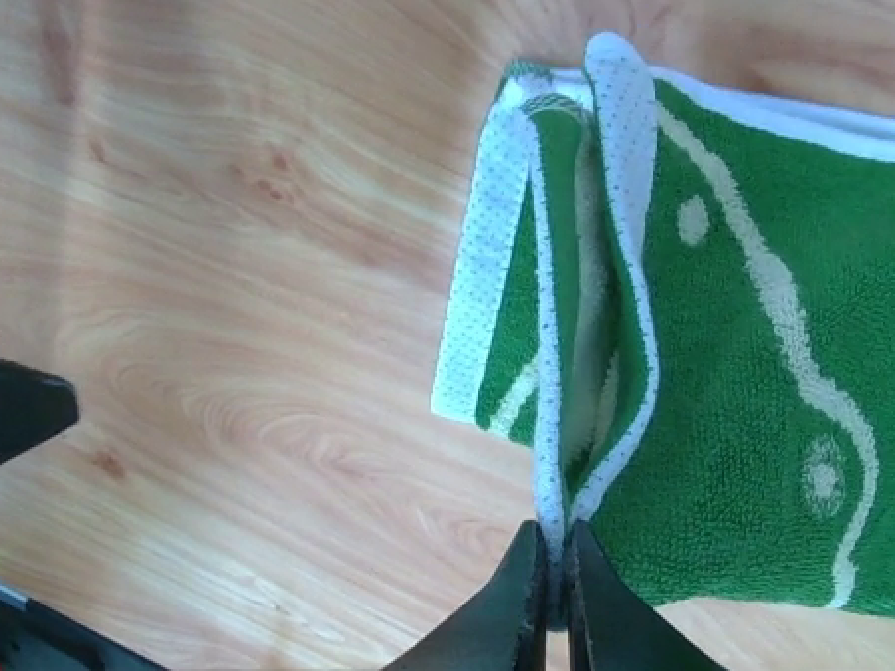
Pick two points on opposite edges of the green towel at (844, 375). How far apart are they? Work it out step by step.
True size ≈ 14.2 cm
Endpoints: (801, 603), (894, 121)
Size in the image = √((894 − 801)² + (603 − 121)²) = 491 px
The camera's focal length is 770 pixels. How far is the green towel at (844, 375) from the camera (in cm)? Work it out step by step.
Depth = focal length × true size / size in the image = 770 × 14.2 / 491 = 22.3 cm
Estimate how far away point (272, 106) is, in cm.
25.4
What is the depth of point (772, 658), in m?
0.287
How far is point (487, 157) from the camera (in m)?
0.224
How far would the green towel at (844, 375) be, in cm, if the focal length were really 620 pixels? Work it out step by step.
Depth = focal length × true size / size in the image = 620 × 14.2 / 491 = 17.9 cm
